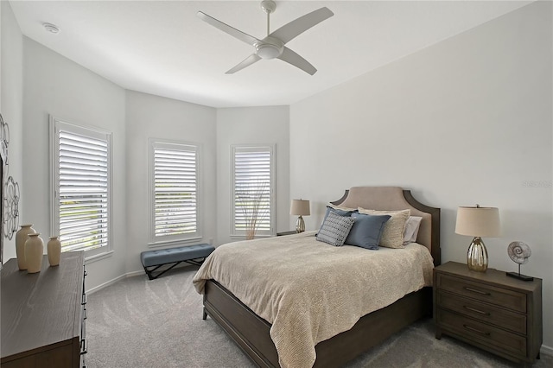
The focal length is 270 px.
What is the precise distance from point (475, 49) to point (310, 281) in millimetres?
2878

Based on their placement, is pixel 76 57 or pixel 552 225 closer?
pixel 552 225

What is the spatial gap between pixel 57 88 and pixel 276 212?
3703 mm

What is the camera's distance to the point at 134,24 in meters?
2.60

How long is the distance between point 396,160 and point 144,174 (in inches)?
155

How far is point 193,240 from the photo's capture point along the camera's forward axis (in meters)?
5.02

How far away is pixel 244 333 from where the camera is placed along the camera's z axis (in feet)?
7.26

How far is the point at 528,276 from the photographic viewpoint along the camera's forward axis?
7.79 feet

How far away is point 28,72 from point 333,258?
3.75m

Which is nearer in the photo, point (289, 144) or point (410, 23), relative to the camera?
point (410, 23)

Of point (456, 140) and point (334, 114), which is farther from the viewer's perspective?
point (334, 114)

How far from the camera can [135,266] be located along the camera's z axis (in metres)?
4.43

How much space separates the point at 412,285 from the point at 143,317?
2.86m

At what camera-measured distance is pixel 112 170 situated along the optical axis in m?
4.10

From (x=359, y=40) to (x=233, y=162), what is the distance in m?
3.18

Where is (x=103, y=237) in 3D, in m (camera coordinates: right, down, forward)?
(-2.54, 0.78, 3.91)

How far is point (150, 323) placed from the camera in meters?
2.83

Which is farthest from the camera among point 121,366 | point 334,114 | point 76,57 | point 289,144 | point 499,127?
point 289,144

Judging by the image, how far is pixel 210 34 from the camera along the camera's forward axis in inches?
110

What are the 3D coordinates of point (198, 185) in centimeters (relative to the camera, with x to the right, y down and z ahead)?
(-150, 2, 511)

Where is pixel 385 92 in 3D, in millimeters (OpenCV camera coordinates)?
(1454, -1225, 3553)

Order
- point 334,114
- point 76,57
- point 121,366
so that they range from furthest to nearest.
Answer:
point 334,114 > point 76,57 > point 121,366

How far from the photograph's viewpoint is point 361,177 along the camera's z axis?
12.7ft
